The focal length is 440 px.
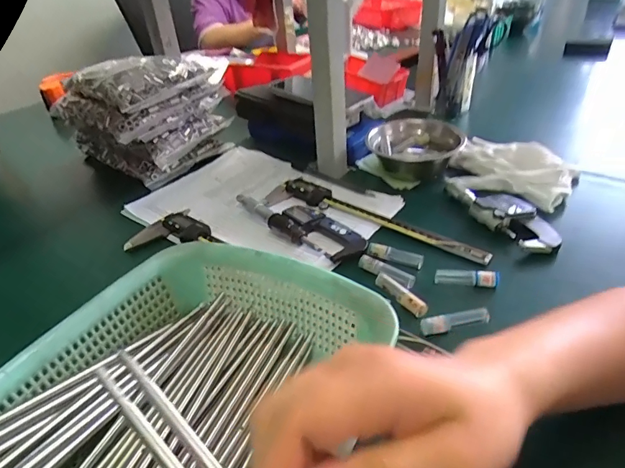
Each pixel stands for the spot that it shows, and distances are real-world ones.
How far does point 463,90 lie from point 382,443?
69.2cm

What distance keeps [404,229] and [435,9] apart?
0.344m

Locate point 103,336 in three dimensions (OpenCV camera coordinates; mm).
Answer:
(-159, 78, 336)

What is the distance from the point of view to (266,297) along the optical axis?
37.1cm

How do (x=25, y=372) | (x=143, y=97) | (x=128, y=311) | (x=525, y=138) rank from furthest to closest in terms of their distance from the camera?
(x=525, y=138) > (x=143, y=97) > (x=128, y=311) > (x=25, y=372)

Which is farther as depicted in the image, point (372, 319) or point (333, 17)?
point (333, 17)

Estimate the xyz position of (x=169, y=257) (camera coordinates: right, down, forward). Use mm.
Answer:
(-120, 20, 372)

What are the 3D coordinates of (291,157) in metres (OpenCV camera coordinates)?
(-0.032, -0.114, 0.664)

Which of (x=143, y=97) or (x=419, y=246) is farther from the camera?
(x=143, y=97)

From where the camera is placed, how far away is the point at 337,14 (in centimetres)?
47.6

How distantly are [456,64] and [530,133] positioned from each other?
0.759 metres

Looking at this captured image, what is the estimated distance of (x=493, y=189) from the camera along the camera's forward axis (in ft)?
1.774

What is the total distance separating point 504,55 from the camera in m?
0.963

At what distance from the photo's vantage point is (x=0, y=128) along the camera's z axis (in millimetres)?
962

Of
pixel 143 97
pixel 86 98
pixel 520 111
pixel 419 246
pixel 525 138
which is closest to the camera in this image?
pixel 419 246

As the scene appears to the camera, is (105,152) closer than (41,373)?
No

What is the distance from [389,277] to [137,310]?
22.6 cm

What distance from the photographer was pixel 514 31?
3.727 ft

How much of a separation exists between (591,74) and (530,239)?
3.175 feet

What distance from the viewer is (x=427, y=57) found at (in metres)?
0.739

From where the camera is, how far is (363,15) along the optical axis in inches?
53.41

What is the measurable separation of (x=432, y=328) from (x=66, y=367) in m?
0.282

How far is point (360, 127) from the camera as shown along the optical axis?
2.100ft
